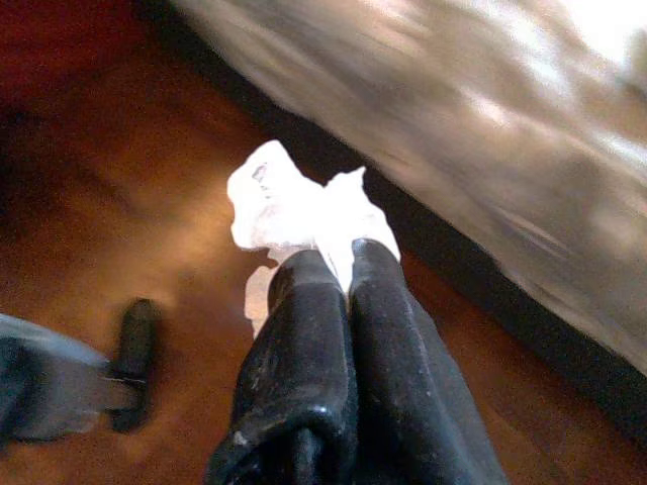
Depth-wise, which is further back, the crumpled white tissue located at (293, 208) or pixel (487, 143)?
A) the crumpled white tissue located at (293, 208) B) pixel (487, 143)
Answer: B
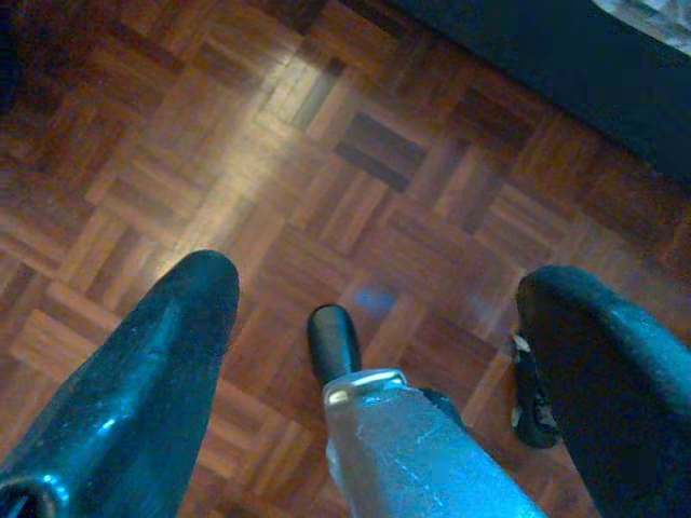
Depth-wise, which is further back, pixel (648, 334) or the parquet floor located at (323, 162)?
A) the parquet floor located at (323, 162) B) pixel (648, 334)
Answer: A
